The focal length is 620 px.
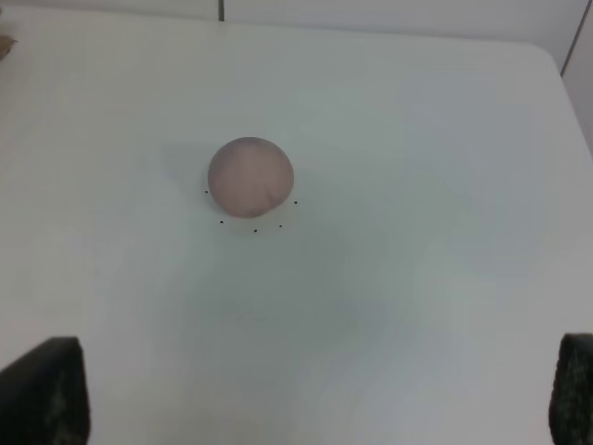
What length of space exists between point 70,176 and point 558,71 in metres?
0.570

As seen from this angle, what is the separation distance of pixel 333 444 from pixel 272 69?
1.329ft

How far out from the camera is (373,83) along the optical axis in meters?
0.648

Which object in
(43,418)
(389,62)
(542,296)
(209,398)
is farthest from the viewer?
(389,62)

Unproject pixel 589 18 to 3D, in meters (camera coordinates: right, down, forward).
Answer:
(0.329, -0.229, 0.704)

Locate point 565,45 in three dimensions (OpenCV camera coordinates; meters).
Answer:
(0.314, -0.207, 0.731)

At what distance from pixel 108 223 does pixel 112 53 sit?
0.242m

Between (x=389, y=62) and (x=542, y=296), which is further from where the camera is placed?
(x=389, y=62)

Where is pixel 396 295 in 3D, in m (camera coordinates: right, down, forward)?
(0.075, 0.054, 0.466)

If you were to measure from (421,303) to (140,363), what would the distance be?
0.203 meters

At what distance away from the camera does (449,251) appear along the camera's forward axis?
0.497m

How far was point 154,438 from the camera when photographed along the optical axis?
385 millimetres

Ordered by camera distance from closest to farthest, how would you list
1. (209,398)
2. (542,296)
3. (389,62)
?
1. (209,398)
2. (542,296)
3. (389,62)

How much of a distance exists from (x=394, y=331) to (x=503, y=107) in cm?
30.1

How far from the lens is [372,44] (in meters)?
0.699

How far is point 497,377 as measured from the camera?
1.389ft

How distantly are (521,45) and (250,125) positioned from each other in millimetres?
341

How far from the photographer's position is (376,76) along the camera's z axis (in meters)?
0.657

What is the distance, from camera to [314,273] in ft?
1.560

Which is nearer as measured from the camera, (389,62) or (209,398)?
(209,398)

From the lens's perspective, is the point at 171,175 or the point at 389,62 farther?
the point at 389,62

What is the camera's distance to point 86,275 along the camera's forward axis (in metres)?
0.466

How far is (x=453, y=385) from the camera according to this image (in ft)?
1.370
